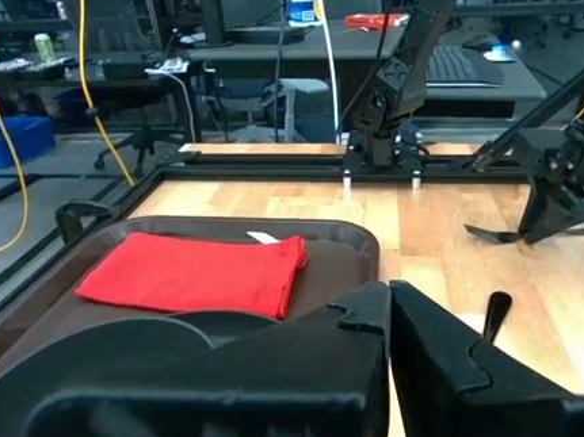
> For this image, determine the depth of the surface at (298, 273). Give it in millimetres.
484 millimetres
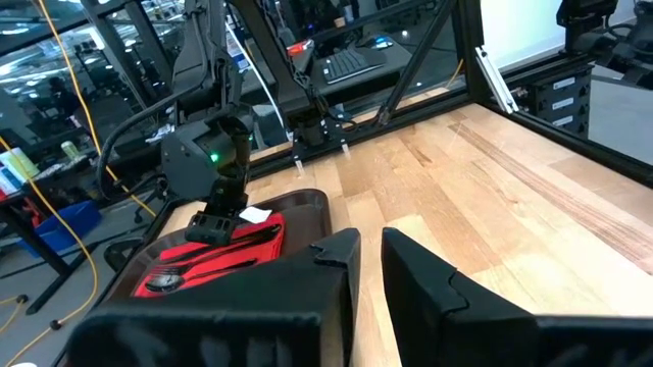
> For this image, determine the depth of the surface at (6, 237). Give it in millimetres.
3274 millimetres
